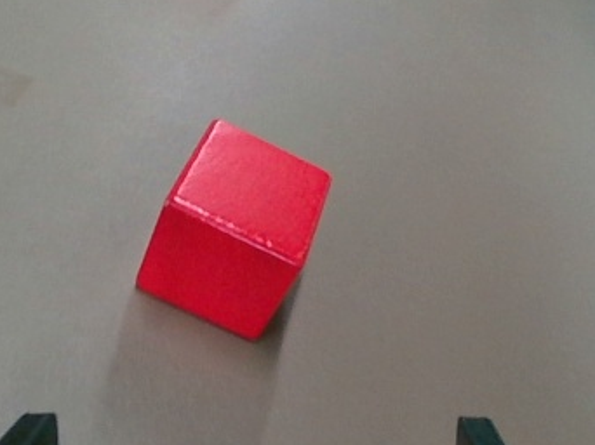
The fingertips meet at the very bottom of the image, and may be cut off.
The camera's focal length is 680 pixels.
Q1. From the jaws, how far left or right is the red block at pixel (235, 228)?
A1. 0.011 metres left

Q2. in my own camera frame should I move up or down so I'm pointing straight at the red block at pixel (235, 228)
A2. up

Q3. Depth to the red block at pixel (235, 228), please.
A3. ~0.215 metres

